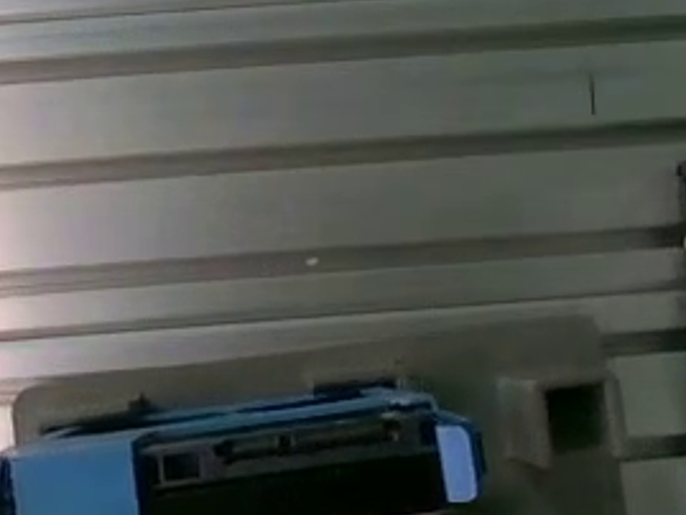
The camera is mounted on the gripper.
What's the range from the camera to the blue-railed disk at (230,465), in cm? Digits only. 21.8
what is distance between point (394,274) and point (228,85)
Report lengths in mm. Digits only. 95
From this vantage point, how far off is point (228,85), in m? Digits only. 0.384
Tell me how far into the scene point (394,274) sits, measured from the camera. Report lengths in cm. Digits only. 38.3
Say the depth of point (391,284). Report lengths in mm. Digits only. 383
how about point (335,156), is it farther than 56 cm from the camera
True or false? false
